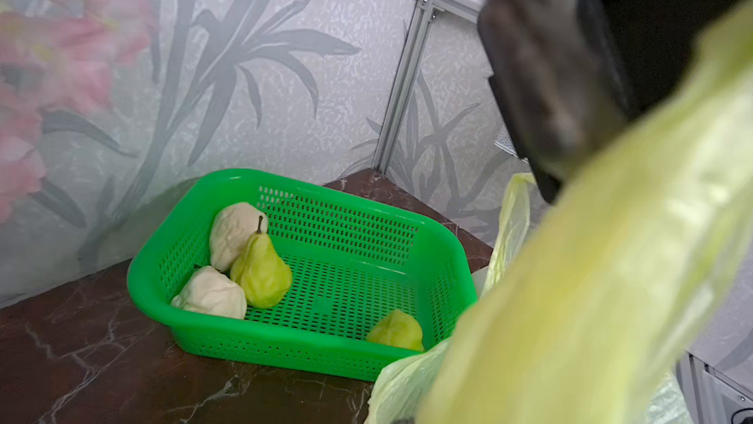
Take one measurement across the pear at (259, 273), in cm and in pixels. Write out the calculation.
Physical span ≈ 8.0 cm
Edge pixels: (244, 244), (276, 304)
Apparent span = √((276 − 244)² + (304 − 244)²) = 68 px
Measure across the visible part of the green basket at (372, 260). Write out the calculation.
Physical span ≈ 25.1 cm
Edge pixels: (281, 366), (326, 188)
Apparent span = √((326 − 281)² + (366 − 188)²) = 184 px
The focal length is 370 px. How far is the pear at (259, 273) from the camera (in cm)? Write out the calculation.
Depth = focal length × physical span / apparent span = 370 × 8.0 / 68 = 43.5 cm
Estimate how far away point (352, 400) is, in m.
0.426
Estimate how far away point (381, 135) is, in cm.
90.0
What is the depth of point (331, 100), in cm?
69.8
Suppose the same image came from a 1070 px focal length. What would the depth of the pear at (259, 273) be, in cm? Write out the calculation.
Depth = focal length × physical span / apparent span = 1070 × 8.0 / 68 = 125.9 cm
